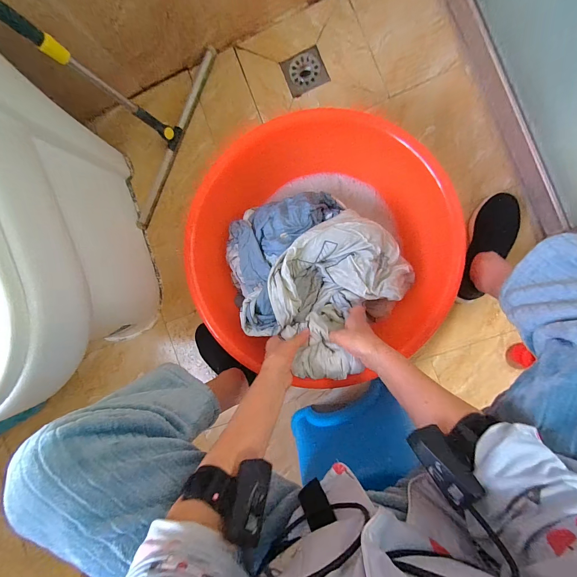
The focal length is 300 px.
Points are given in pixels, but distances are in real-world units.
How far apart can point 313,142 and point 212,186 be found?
23.2 cm

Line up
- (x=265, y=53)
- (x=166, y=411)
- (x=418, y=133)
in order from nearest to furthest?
(x=166, y=411) < (x=418, y=133) < (x=265, y=53)

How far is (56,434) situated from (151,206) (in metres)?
0.628

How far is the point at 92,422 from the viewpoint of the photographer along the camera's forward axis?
344mm

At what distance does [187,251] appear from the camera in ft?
2.063

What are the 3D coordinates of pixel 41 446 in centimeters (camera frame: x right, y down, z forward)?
(-25.9, 16.6, 31.5)

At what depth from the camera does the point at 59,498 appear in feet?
0.990

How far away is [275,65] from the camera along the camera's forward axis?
767 millimetres

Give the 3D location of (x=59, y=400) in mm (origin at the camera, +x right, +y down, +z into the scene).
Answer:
(-647, 316, 851)

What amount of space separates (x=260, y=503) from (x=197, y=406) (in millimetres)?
241

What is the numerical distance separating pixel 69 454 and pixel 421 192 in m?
0.664

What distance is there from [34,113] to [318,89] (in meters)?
0.613

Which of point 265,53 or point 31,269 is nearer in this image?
point 31,269

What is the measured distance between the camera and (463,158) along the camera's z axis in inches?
26.50

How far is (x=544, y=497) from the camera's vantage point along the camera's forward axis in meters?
0.245

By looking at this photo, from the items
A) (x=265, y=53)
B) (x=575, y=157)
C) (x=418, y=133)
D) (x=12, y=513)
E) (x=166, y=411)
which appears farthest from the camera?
(x=265, y=53)

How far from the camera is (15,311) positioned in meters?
0.404

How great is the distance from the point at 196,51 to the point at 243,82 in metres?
0.143

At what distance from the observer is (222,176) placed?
0.635 meters

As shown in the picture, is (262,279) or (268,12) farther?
(268,12)

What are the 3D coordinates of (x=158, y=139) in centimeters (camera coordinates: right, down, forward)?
(-35.5, -40.7, 82.1)

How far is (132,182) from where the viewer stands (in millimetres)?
820

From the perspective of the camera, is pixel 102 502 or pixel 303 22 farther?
pixel 303 22
